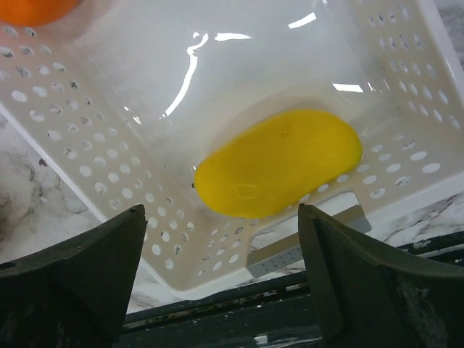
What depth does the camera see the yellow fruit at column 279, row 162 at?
It's 18.5 centimeters away.

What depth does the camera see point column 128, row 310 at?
It's 35.6 centimeters away.

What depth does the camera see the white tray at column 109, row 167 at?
It's 21.0 centimeters away.

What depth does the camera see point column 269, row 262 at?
It's 17.7 centimeters away.

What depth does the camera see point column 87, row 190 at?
It's 18.6 centimeters away.

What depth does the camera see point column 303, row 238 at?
It's 14.3 centimeters away.

